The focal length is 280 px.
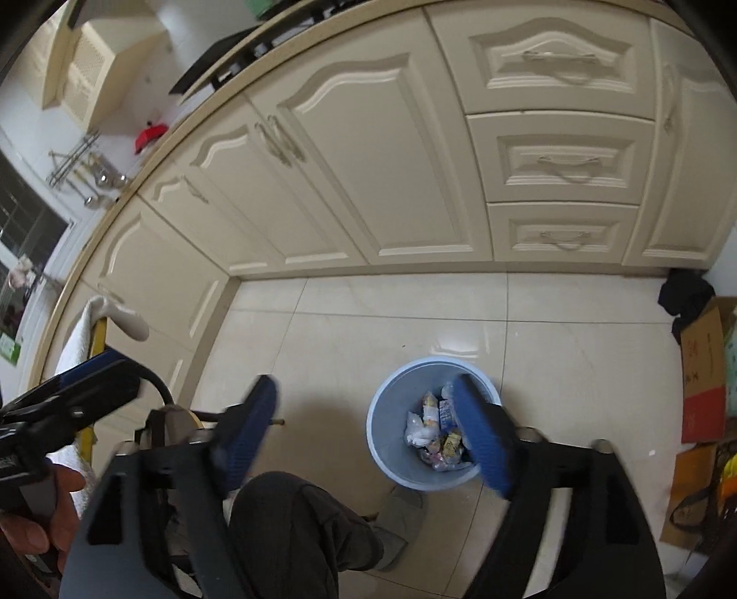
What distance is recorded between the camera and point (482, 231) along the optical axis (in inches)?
26.38

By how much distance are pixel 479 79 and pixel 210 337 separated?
55.78 inches

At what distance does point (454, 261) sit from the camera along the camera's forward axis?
80.6 cm

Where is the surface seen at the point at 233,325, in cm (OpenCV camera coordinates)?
(-61.3, 11.0, 125.6)

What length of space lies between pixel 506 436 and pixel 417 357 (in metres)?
0.747

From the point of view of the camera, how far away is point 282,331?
3.594 ft

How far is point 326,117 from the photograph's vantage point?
487 millimetres

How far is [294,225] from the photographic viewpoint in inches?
33.80

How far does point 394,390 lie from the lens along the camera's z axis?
0.563m

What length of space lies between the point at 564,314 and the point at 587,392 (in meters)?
0.233

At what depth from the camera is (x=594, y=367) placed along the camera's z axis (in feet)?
1.804

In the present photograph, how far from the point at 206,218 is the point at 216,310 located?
522 millimetres

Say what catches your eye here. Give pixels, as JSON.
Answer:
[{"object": "cardboard", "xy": [703, 369]}]

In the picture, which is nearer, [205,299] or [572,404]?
[572,404]

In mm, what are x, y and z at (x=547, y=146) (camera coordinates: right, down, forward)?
(352, -296, 392)

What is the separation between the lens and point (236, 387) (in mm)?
1057

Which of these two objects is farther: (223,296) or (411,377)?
(223,296)

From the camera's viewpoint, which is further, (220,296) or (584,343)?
(220,296)
